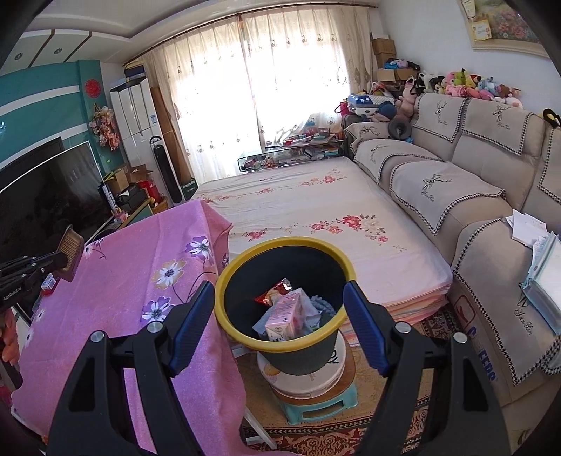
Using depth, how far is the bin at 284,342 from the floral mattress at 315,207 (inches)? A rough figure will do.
About 52 inches apart.
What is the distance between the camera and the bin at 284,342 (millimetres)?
It's 250 millimetres away.
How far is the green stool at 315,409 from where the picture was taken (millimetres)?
Looks like 437 millimetres.
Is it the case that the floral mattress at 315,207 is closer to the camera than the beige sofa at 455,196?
No.
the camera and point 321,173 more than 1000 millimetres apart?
Yes.
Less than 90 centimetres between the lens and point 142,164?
No.
